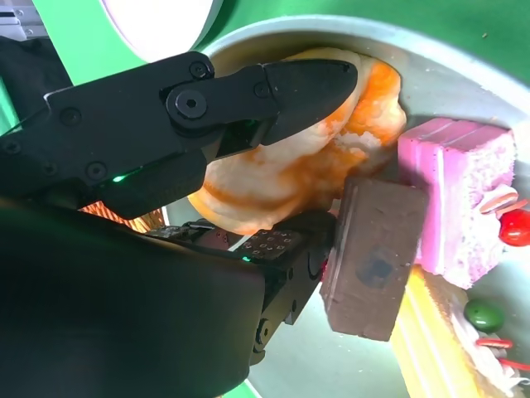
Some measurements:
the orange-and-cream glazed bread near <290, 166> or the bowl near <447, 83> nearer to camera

bowl

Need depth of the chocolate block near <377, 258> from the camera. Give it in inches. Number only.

5.2

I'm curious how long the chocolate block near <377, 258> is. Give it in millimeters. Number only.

63

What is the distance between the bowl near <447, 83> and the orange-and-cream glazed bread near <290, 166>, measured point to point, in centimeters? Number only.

7.4

